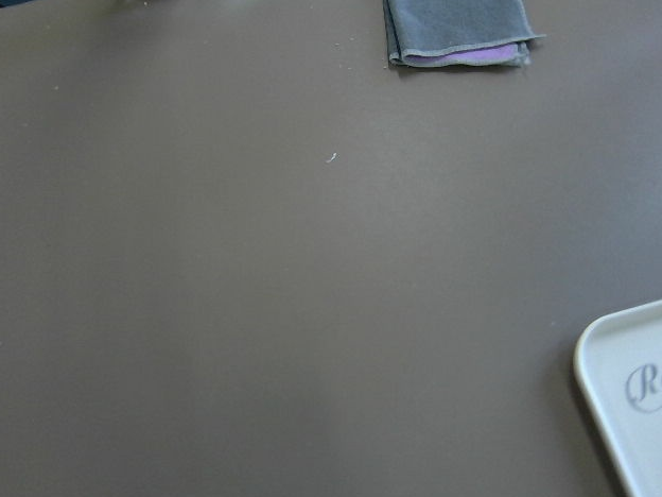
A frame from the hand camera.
### camera to the point at (528, 255) distance pls
a. 22 centimetres
b. 91 centimetres
c. 36 centimetres
d. 57 centimetres
c.

### Of the point at (102, 247) and the point at (257, 467), which lies nearer to the camera?
a. the point at (257, 467)
b. the point at (102, 247)
a.

### What depth does the camera see the point at (161, 304) at?
a. 18 centimetres
b. 9 centimetres
c. 35 centimetres
c.

### Kindly provide the distance between the point at (161, 304) and the point at (528, 255).
a. 125 centimetres
b. 27 centimetres
c. 58 centimetres
b.

### Could you estimate how far the point at (259, 296) is from the camera?
a. 35 centimetres
b. 17 centimetres
a.

